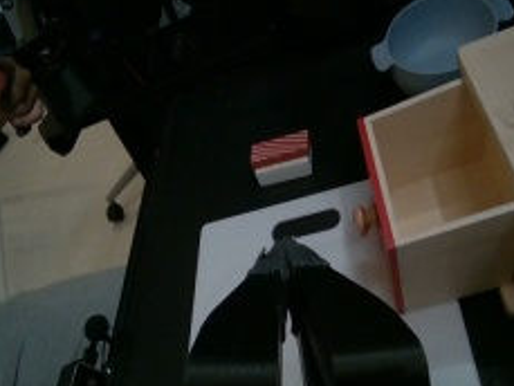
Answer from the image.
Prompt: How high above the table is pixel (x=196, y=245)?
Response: Its height is 0 mm.

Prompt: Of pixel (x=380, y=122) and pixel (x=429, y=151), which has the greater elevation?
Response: Pixel (x=380, y=122) is higher.

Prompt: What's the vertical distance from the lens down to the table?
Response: The camera is at 310 mm.

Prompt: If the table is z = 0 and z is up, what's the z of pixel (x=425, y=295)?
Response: It's 18 mm up.

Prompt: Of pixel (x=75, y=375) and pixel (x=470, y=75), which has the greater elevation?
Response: Pixel (x=470, y=75) is higher.

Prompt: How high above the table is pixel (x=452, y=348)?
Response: It's 0 mm up.

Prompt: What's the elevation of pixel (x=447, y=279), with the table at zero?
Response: Its height is 31 mm.

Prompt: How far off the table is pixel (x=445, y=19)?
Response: It's 33 mm up.

